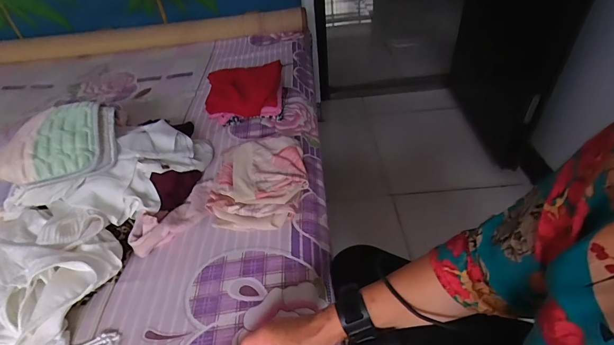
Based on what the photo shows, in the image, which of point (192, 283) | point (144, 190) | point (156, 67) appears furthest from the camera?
point (156, 67)

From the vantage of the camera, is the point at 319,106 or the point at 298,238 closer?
the point at 298,238

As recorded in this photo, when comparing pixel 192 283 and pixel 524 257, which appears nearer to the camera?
pixel 524 257

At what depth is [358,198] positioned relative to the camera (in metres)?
1.554

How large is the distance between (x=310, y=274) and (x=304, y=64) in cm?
77.3

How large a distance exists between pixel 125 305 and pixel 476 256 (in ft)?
1.765

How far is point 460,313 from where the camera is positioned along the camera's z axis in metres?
0.388

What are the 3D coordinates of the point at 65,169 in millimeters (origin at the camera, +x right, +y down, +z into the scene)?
(-429, -5, 595)

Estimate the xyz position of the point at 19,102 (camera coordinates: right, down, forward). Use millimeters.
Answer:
(-962, -234, 1117)

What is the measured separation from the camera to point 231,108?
86.6cm

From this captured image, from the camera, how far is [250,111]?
0.875 meters

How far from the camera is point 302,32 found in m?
1.209

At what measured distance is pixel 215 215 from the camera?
663 mm

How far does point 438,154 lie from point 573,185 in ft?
4.436

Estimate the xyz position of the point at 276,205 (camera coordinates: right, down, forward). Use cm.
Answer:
(-6.0, 6.5, 65.9)

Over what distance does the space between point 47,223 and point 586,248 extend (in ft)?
2.430

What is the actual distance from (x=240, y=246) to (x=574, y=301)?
0.507m

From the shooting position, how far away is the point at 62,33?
1351mm

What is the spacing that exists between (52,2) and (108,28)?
0.597 feet

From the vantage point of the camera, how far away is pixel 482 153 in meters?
1.453

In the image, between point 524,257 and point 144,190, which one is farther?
point 144,190

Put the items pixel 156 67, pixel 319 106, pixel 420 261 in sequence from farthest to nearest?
pixel 319 106
pixel 156 67
pixel 420 261

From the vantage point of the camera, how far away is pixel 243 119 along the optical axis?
0.897 metres
